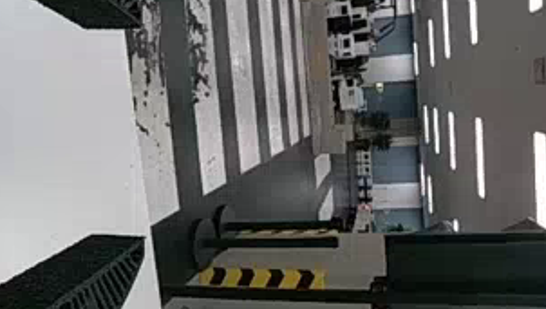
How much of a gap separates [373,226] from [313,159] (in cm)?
689.9

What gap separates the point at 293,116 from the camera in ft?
17.53

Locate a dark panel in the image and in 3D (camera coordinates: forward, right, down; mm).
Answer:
(485,277), at (1462, 796, 460)

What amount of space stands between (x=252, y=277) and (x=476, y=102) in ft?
16.55

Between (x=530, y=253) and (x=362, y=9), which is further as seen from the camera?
(x=362, y=9)

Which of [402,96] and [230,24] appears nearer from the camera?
[230,24]

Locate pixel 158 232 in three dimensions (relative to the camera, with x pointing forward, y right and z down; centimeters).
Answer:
(213.0, -60.5, 40.9)

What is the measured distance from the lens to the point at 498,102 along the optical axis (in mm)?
4866

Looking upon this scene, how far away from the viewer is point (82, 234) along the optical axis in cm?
58.8

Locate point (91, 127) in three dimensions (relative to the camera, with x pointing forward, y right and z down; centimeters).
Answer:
(61.1, -27.9, -4.2)

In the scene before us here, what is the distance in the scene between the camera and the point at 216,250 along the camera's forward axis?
2706 millimetres

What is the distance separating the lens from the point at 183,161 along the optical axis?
7.957ft

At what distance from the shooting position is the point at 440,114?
9.32 m

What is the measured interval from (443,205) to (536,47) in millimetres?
6729

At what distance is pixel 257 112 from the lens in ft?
12.69

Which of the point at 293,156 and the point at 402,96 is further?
the point at 402,96

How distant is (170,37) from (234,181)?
1310 millimetres

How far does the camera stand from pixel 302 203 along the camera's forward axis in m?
5.67
